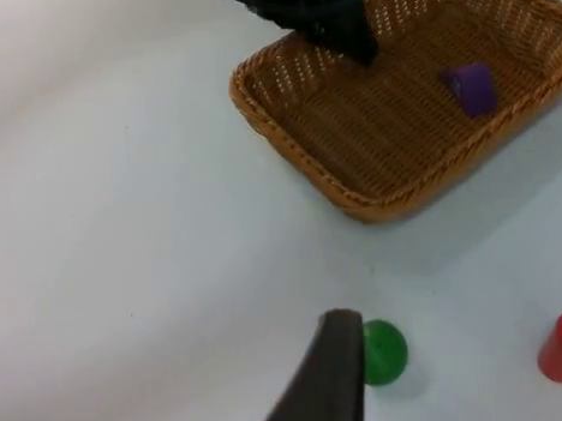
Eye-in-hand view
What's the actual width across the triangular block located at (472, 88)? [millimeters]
39 millimetres
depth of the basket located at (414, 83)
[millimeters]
698 millimetres
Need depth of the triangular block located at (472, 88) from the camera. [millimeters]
663 millimetres
